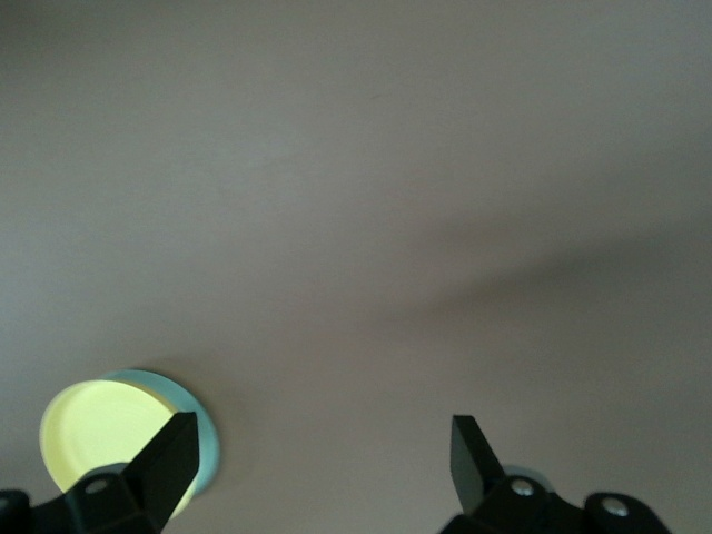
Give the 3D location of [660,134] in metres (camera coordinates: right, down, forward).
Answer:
(0.266, -0.119, 0.376)

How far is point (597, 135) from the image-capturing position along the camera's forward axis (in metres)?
0.383

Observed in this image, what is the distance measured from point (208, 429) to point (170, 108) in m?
0.355

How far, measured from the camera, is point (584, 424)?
17.22 inches

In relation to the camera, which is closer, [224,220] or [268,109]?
[268,109]

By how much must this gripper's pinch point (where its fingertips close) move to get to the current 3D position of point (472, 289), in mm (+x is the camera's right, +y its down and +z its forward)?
(123, -39, 263)

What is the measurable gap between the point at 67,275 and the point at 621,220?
1.920ft

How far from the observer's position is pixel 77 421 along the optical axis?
0.501 meters

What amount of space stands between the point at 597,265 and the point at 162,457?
40.2cm

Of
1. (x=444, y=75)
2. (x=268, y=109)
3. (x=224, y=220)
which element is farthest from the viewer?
(x=224, y=220)

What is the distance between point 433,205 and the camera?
1.362 ft

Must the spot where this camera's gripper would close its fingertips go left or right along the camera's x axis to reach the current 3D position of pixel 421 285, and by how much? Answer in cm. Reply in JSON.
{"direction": "right", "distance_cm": 7.3}

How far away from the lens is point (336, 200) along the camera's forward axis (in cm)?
42.8

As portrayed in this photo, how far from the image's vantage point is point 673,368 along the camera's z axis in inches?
16.22

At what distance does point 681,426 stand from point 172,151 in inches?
22.90

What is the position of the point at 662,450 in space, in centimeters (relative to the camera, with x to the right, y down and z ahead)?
(30.6, 18.3, 43.0)

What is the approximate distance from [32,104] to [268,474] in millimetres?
485

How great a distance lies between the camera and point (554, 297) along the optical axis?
41.6cm

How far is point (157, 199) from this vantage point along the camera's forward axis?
45.4 centimetres

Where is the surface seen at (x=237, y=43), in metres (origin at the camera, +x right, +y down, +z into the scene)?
(-0.117, -0.216, 0.410)

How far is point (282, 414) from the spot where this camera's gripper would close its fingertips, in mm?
349

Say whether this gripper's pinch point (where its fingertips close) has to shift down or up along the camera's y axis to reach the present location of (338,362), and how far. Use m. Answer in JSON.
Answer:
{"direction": "down", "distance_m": 0.040}

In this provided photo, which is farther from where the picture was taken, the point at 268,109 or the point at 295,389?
the point at 295,389

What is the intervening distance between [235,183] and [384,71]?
18.2 cm

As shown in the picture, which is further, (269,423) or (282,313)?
(269,423)

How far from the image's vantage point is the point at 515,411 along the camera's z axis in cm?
44.5

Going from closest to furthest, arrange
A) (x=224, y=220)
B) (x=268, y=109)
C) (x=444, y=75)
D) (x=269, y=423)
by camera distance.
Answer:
1. (x=444, y=75)
2. (x=268, y=109)
3. (x=224, y=220)
4. (x=269, y=423)
